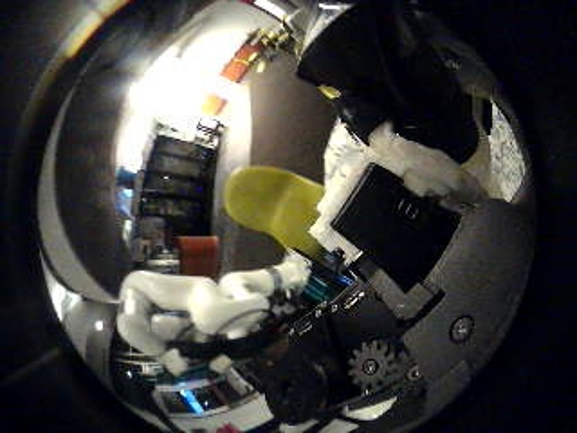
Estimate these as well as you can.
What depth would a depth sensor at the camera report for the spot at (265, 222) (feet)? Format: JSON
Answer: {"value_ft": 3.4}
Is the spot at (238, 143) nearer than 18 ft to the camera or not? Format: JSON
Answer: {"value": true}
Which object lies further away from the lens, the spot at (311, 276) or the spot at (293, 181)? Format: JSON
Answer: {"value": "spot at (293, 181)"}
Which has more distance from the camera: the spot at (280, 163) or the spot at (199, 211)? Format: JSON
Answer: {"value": "spot at (199, 211)"}
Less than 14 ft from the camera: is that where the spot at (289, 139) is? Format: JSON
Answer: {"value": true}
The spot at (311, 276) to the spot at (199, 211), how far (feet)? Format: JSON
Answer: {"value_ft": 12.1}
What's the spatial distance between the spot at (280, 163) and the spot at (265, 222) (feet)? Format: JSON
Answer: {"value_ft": 3.6}
